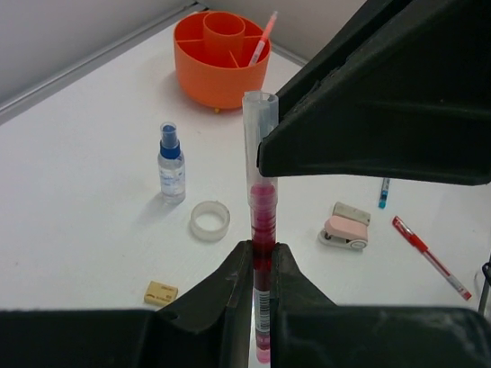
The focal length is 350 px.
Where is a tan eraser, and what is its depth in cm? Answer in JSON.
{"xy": [160, 292], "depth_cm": 39.5}
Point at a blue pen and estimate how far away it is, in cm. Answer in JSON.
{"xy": [383, 191], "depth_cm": 54.9}
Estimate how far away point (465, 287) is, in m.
0.488
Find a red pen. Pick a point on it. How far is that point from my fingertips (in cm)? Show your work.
Where the fingertips would meet: at (262, 250), depth ~ 14.9 cm
Red pen: at (431, 256), depth ~ 50.2 cm
Forward = object depth - fingertip depth = 50.2 - 14.9 = 35.3 cm
Right of the fingertips ~ 22.9 cm
Down from the fingertips ~ 4.9 cm
Distance = sqrt(forward**2 + right**2 + down**2) = sqrt(35.3**2 + 22.9**2 + 4.9**2) = 42.4 cm
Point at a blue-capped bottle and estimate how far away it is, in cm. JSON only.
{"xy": [171, 166], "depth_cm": 41.1}
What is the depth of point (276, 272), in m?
0.108
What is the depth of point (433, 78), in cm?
10.4
